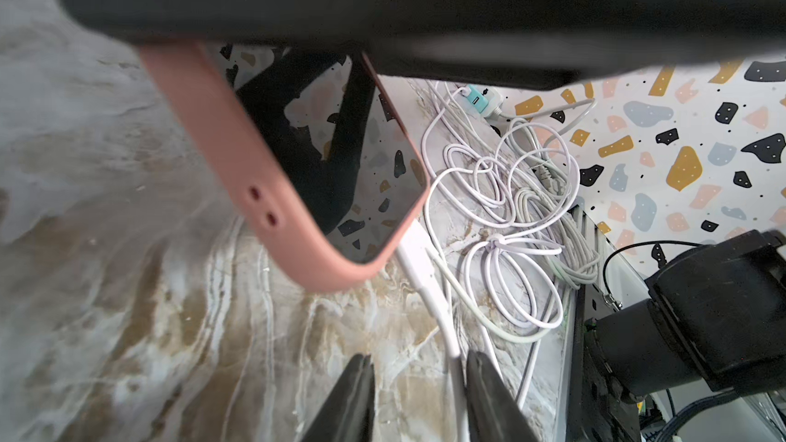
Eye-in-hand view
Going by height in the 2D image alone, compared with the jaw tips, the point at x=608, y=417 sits lower.
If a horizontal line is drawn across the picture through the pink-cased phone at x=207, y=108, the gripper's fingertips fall below it.
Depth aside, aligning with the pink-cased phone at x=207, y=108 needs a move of 31 millimetres left and 78 millimetres up.
